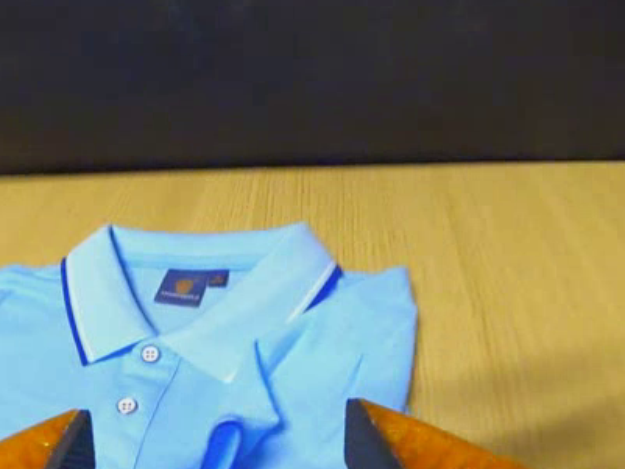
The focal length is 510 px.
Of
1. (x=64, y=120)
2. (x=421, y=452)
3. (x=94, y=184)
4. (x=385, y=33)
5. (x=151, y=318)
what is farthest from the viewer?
(x=94, y=184)

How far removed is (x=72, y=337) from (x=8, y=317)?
0.056m

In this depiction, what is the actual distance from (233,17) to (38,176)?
0.846ft

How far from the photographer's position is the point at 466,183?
38.1cm

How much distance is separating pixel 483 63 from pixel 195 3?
0.694 feet

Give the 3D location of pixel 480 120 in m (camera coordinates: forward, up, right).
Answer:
(0.371, 0.098, 0.136)

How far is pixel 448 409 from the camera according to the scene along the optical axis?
227 mm

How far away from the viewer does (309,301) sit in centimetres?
28.6

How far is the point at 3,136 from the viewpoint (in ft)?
1.224

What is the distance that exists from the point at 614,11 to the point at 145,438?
1.450 feet

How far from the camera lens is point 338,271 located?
0.307 metres

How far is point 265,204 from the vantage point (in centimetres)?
37.3

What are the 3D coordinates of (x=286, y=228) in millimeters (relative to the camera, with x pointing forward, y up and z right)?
(335, 5, -17)

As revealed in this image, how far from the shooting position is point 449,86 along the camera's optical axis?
34.9 cm

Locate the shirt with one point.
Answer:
[158,382]

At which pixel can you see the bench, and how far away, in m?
(591, 318), 0.263 m

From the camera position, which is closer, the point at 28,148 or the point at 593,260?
the point at 593,260

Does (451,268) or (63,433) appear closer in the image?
(63,433)

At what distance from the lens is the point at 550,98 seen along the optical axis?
13.93 inches
